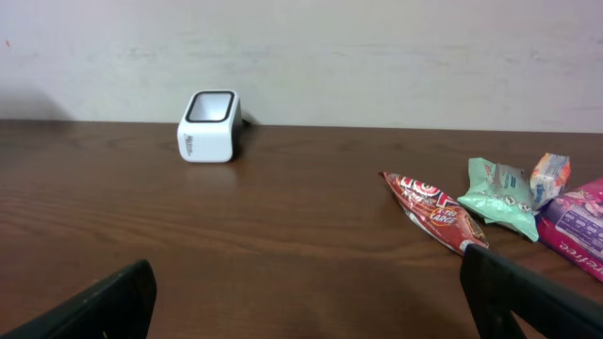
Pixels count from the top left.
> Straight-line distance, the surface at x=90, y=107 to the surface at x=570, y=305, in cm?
81.4
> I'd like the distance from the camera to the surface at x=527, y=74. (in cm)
51.5
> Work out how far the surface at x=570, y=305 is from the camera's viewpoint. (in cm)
6.0
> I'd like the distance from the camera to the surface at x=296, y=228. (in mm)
361
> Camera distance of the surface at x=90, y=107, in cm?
67.1
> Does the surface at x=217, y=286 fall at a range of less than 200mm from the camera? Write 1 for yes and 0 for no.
0
